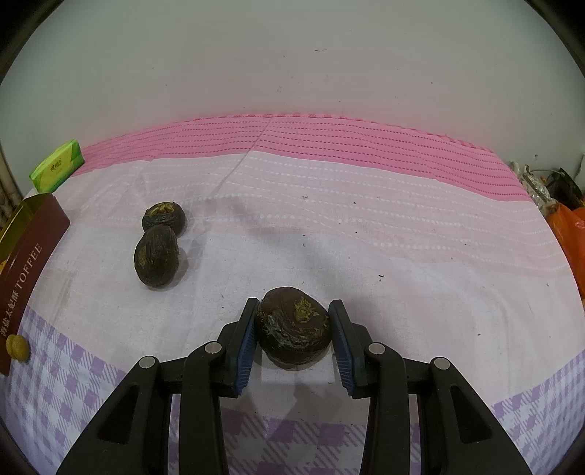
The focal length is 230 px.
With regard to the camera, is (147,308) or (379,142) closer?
(147,308)

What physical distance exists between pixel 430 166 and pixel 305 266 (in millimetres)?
238

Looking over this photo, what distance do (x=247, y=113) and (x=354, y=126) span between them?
18.3 cm

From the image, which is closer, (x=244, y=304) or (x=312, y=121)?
(x=244, y=304)

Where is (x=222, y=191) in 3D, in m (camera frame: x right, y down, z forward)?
(-0.065, -0.052, 0.195)

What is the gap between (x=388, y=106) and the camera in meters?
0.300

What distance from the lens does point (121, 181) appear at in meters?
0.223

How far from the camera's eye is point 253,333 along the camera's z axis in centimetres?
9.9

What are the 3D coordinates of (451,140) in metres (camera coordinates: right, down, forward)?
(0.286, -0.195, 0.299)

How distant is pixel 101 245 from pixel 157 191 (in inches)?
3.26

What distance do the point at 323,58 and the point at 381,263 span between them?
1.062 feet

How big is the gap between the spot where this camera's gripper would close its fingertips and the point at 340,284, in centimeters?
3.3

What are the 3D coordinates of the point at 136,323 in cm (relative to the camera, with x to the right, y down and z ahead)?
(-10.3, 5.0, 11.5)

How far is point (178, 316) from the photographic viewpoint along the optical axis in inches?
4.77

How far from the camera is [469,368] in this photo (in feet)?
0.317

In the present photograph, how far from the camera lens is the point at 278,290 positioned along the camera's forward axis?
0.370ft

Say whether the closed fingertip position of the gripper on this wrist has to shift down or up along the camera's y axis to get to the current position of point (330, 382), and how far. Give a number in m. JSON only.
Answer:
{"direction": "down", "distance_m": 0.034}

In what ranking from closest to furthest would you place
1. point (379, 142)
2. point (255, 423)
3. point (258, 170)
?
point (255, 423) → point (258, 170) → point (379, 142)

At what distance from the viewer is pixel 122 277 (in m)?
0.137

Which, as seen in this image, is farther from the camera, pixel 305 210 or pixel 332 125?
pixel 332 125

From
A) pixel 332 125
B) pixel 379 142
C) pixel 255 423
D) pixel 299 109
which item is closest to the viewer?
pixel 255 423

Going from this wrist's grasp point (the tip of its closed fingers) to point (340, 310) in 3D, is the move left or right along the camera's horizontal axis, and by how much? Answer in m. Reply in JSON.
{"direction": "right", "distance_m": 0.022}

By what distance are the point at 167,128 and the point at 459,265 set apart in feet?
1.549

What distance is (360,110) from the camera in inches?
12.36

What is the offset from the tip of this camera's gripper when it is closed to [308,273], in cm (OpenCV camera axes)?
(0.8, -2.0, 1.4)

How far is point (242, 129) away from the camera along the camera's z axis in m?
0.295

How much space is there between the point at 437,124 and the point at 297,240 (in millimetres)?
365
